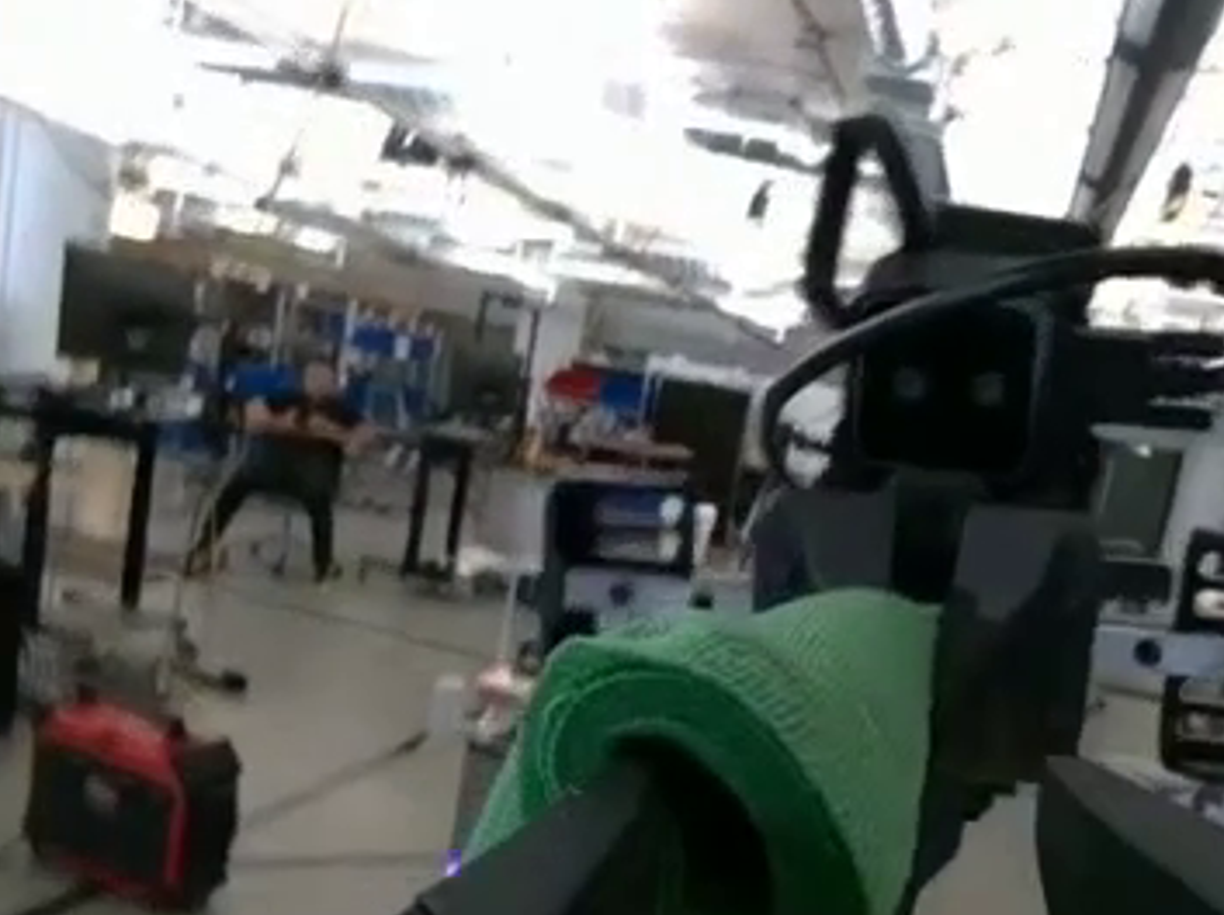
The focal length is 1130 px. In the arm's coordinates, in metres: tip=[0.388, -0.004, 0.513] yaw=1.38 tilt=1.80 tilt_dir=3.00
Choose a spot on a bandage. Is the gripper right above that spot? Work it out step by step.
Bandage: pixel (740, 788)
Spot straight below the gripper: (849, 818)
Offset right in the image ≈ -0.011 m
Offset up in the image ≈ -0.004 m
Image right, in the arm's axes = (cos(yaw), sin(yaw)) = (cos(1.38), sin(1.38)) = (0.190, 0.982)
Image up, in the arm's axes = (-sin(yaw), cos(yaw)) = (-0.982, 0.190)
Move = offset right × image right + offset up × image up = -0.011 × (0.190, 0.982) + (-0.004) × (-0.982, 0.190) = (0.002, -0.012) m
Target = tip + move = (0.388, -0.004) + (0.002, -0.012) = (0.390, -0.016) m
Distance to move = √(0.002² + (-0.012)²) = 0.012 m
Lined up (within 0.02 m)? 0.012 < 0.02, so yes
